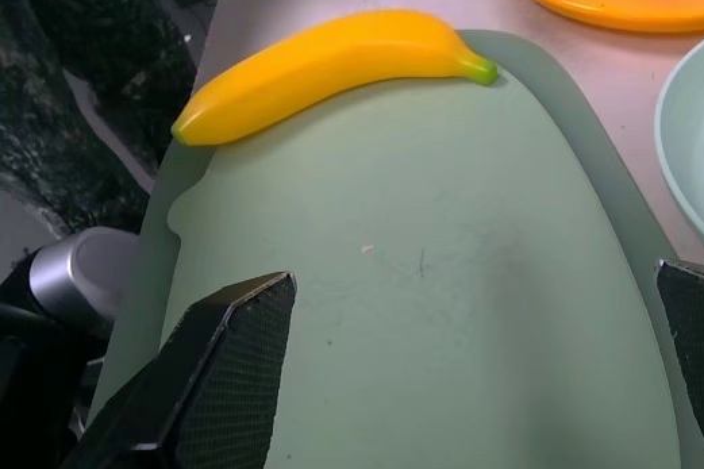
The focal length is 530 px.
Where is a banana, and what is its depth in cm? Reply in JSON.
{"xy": [343, 53], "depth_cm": 25.8}
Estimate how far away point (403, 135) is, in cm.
25.4
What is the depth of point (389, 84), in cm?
27.2
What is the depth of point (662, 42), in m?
0.265
